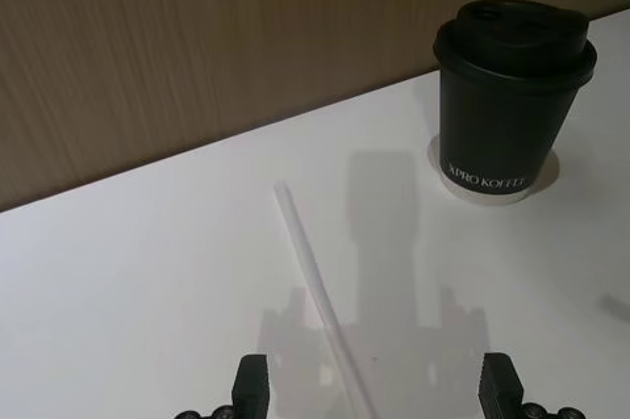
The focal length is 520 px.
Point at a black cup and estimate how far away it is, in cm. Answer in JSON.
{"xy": [517, 59], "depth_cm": 26.6}
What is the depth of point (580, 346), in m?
0.266
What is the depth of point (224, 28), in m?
0.349
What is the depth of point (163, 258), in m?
0.311
